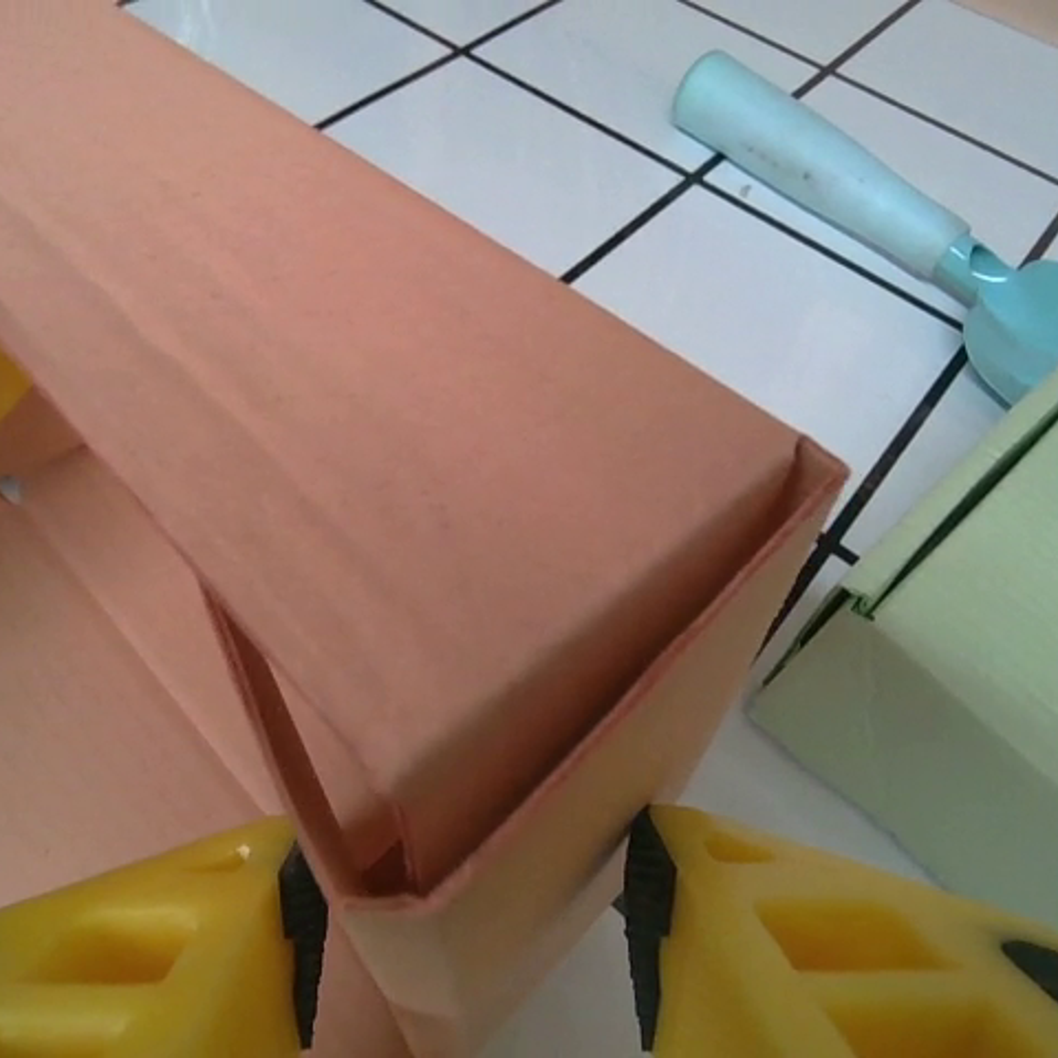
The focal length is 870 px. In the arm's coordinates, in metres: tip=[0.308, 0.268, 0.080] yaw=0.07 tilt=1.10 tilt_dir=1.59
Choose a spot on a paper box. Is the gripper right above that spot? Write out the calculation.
Paper box: pixel (973, 688)
Where the gripper would land: (474, 859)
Offset right in the image ≈ 0.086 m
Offset up in the image ≈ 0.036 m
Image right, in the arm's axes = (cos(yaw), sin(yaw)) = (cos(0.07), sin(0.07)) = (0.998, 0.070)
Image up, in the arm's axes = (-sin(yaw), cos(yaw)) = (-0.070, 0.998)
Move = offset right × image right + offset up × image up = 0.086 × (0.998, 0.070) + 0.036 × (-0.070, 0.998) = (0.083, 0.042) m
Goal = tip + move = (0.308, 0.268) + (0.083, 0.042) = (0.391, 0.310) m
Length of the move = √(0.083² + 0.042²) = 0.093 m
Lined up (within 0.02 m)? 0.093 ≥ 0.02, so no
